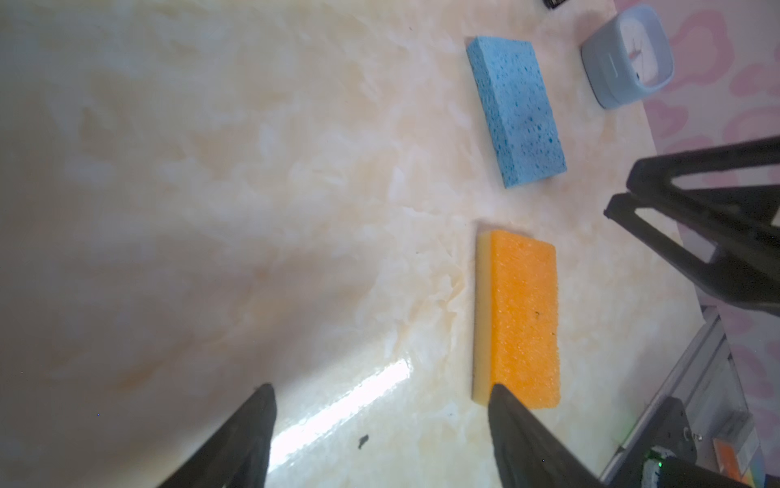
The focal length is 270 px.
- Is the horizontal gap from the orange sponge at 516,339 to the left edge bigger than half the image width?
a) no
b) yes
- b
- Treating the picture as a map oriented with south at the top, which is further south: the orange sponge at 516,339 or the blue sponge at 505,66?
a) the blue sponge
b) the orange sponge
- a
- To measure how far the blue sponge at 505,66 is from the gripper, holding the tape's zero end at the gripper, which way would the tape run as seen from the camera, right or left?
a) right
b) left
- a
